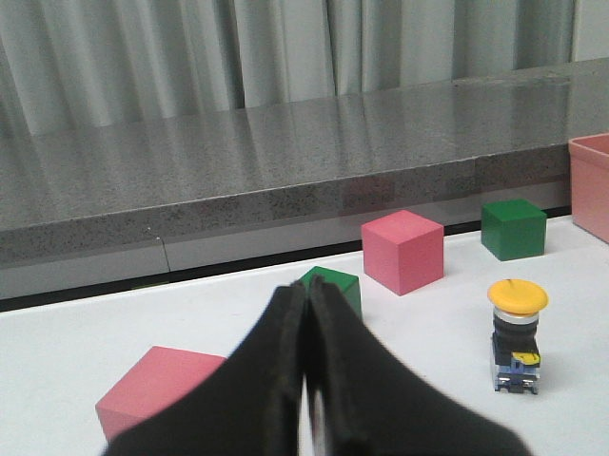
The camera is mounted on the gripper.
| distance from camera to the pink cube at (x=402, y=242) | 449 mm |
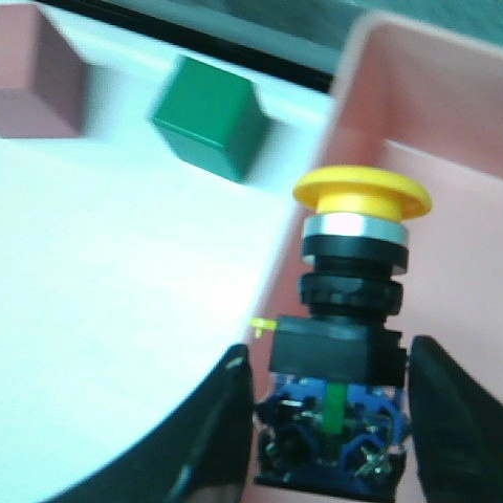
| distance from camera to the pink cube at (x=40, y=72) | 314 mm |
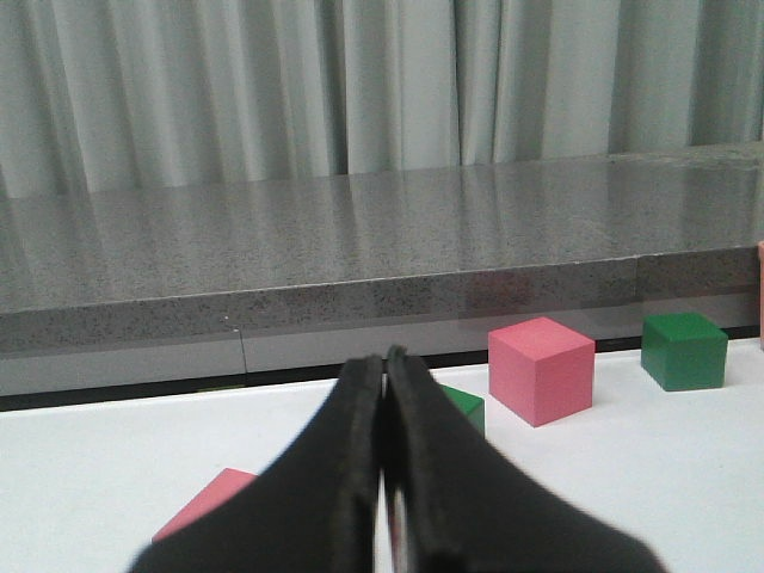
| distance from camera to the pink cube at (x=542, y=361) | 447 mm |
